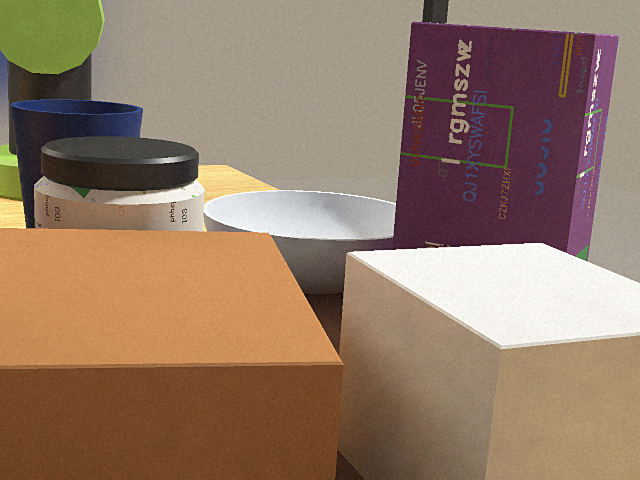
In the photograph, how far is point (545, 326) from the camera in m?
0.280

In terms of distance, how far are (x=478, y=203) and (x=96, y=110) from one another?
0.816 ft

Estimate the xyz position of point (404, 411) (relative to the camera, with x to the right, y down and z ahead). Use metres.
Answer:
(0.029, 0.059, 0.315)

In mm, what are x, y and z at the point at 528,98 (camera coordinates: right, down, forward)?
(104, -70, 453)

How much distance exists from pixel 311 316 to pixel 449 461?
0.066 m

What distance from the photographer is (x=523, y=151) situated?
1.505 feet

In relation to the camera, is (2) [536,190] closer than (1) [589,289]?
No

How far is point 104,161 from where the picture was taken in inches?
16.22

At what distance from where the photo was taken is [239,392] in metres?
0.268

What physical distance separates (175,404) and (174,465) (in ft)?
0.064

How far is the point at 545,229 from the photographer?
1.513 feet

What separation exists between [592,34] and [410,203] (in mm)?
127

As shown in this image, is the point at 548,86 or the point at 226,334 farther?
the point at 548,86

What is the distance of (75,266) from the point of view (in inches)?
13.82

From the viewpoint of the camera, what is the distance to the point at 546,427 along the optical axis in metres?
0.274

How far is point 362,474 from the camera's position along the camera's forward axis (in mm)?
348
